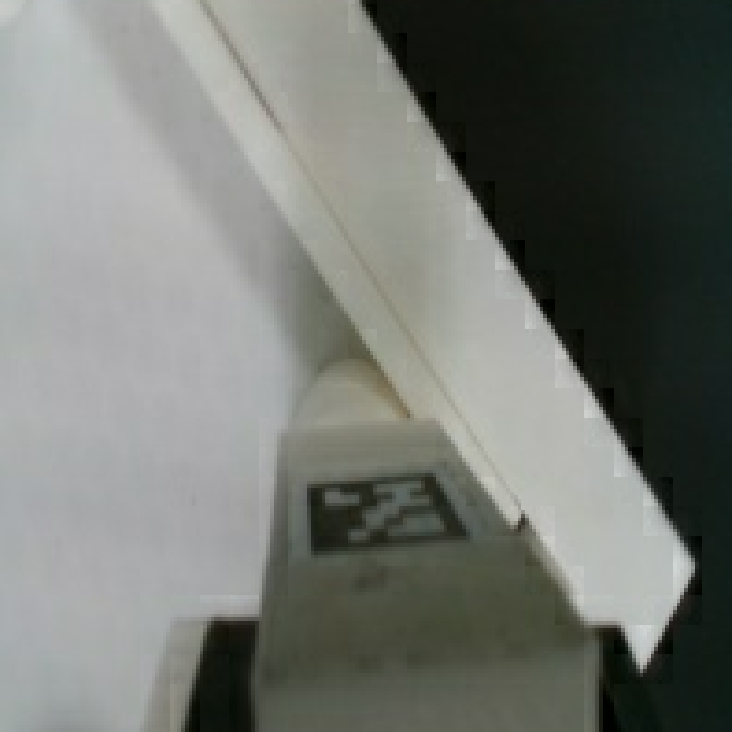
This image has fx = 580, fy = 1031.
Query: Less than 100 mm between the lens and point (x=64, y=282)? True or false?
Result: false
Query: Find the real distance, not the image one, between point (x=597, y=567) and point (x=560, y=157). Report lengths in millimeters.
Result: 57 mm
Query: How much is the distance from point (x=634, y=338) to point (x=268, y=471)? Report lengths in millimeters.
Result: 97 mm
Query: At what distance from the camera does point (x=90, y=212) appear? Report lengths in millimeters.
Result: 140 mm
Query: Give me the range from the camera to point (x=268, y=471). Report lengths in millimeters.
Result: 150 mm
